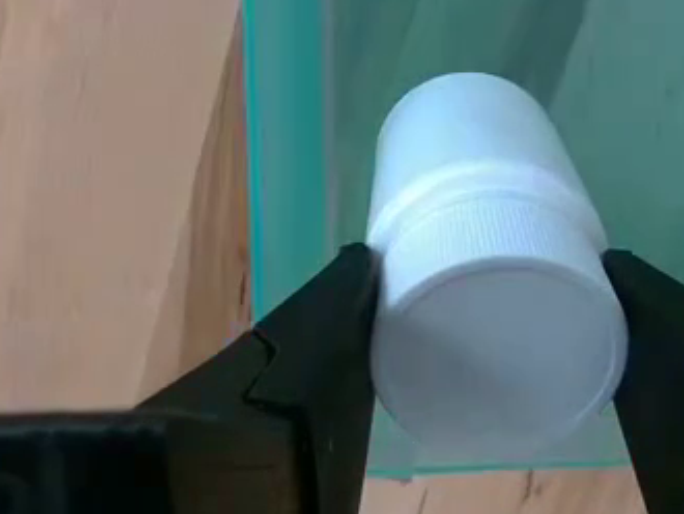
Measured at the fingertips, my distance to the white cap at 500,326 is 0.021 m.
